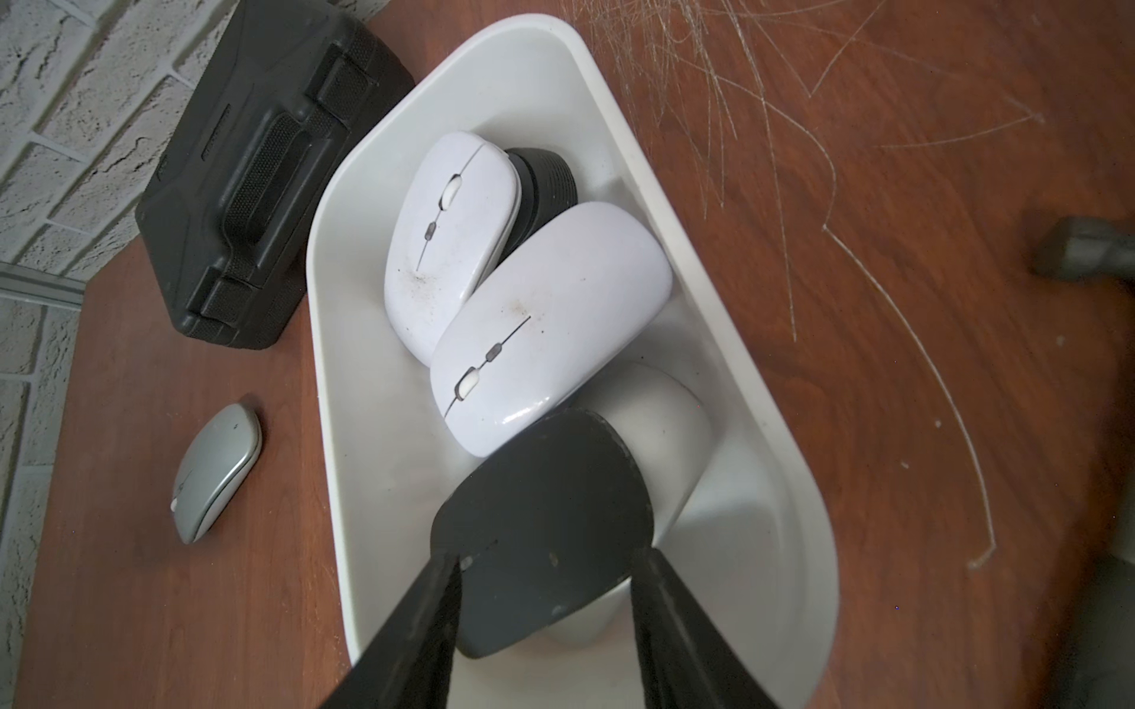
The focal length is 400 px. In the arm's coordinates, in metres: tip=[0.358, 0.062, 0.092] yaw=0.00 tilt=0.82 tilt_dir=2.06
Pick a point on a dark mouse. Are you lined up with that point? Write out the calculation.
Dark mouse: pixel (540, 510)
Where the gripper would land if lowered straight down: (594, 548)
Gap right in the image ≈ -0.019 m
Gap up in the image ≈ 0.009 m
Image right, in the arm's axes = (cos(yaw), sin(yaw)) = (cos(0.00), sin(0.00)) = (1.000, 0.000)
Image up, in the arm's axes = (-sin(yaw), cos(yaw)) = (0.000, 1.000)
Move = gap right · image right + gap up · image up = -0.019 · (1.000, 0.000) + 0.009 · (0.000, 1.000) = (-0.019, 0.009) m
Target = tip + move = (0.358, 0.062) + (-0.019, 0.009) = (0.339, 0.071) m
Length of the move = √((-0.019)² + 0.009²) = 0.021 m
Lined up (within 0.02 m)? 0.021 ≥ 0.02, so no
